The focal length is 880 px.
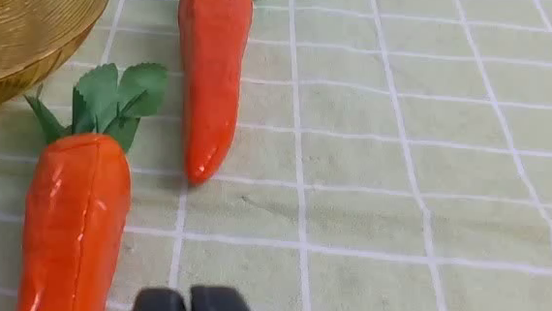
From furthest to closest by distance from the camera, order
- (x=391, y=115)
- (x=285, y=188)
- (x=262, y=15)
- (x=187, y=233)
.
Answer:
(x=262, y=15)
(x=391, y=115)
(x=285, y=188)
(x=187, y=233)

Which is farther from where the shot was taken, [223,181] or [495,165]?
[495,165]

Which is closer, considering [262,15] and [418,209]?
[418,209]

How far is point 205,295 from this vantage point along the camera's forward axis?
11.0cm

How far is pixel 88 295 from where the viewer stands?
27.6 centimetres

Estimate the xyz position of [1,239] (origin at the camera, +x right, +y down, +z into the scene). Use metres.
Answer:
(-0.104, 0.032, 0.325)

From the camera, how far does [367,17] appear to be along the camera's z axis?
505mm

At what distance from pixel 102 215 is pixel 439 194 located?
15.2 centimetres

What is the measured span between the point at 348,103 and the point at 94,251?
180 mm

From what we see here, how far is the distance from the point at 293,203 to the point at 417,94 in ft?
0.37

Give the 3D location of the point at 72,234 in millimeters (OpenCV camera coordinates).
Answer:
(-68, 27, 288)

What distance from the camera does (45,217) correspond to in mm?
294

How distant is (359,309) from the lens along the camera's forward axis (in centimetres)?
32.3

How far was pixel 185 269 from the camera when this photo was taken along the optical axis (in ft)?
1.07

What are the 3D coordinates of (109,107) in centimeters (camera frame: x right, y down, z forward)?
(-6.8, -2.0, 35.8)

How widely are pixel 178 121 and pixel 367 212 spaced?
0.10 meters

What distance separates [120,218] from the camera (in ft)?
1.02

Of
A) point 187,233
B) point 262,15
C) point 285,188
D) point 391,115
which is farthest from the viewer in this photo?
point 262,15

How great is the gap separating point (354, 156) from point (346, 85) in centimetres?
5.8

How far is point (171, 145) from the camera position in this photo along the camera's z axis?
1.268 ft

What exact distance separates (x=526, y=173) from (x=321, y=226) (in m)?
0.10

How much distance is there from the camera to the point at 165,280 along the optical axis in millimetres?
320

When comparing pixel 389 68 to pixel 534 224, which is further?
pixel 389 68
